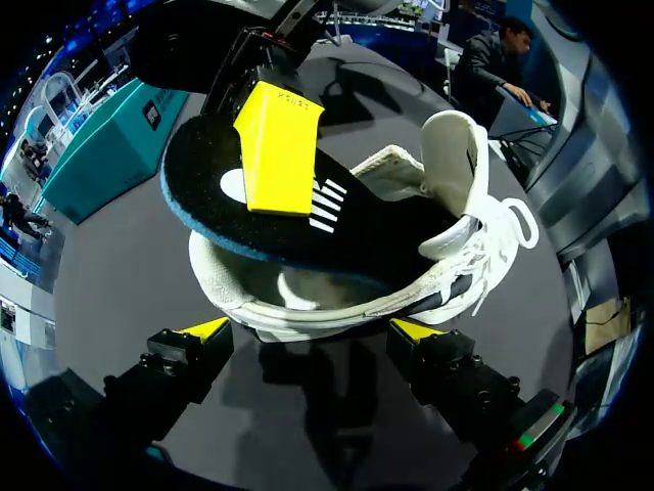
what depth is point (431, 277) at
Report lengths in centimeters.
8.7 centimeters.
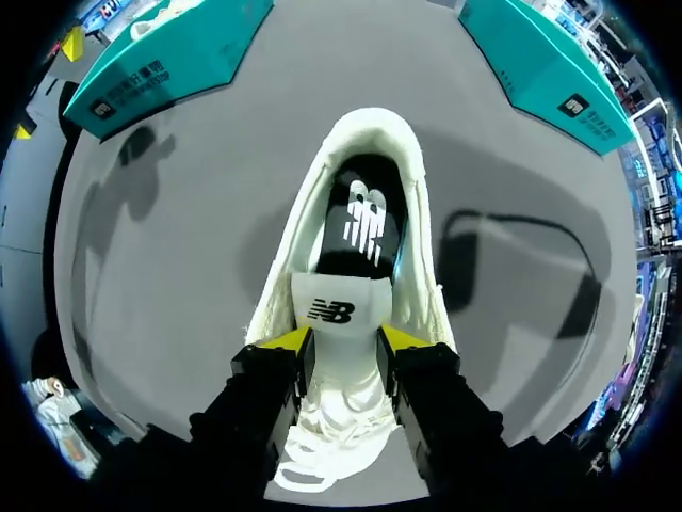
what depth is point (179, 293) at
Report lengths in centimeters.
19.3 centimeters.
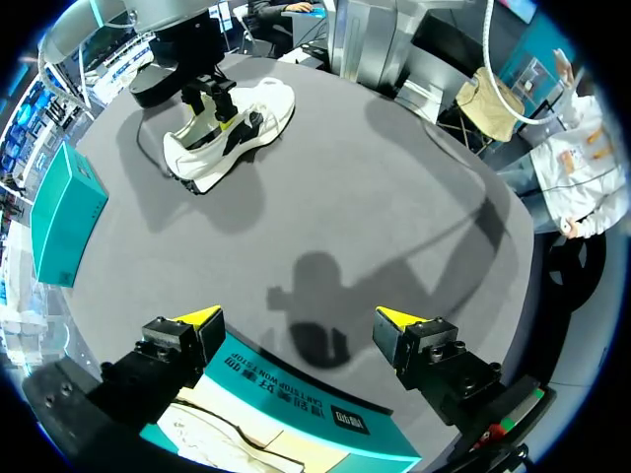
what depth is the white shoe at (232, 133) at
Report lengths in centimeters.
29.4 centimeters.
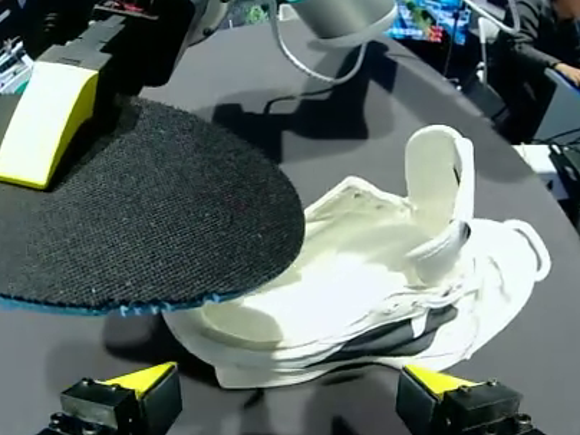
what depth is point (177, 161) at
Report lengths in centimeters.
9.3 centimeters.
